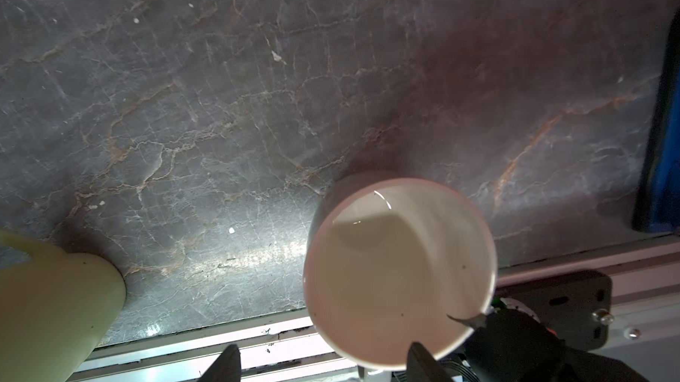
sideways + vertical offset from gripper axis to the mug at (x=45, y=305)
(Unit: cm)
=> 16.6 to the left / 2.5 down
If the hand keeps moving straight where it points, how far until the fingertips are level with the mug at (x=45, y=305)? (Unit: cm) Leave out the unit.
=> 4.7
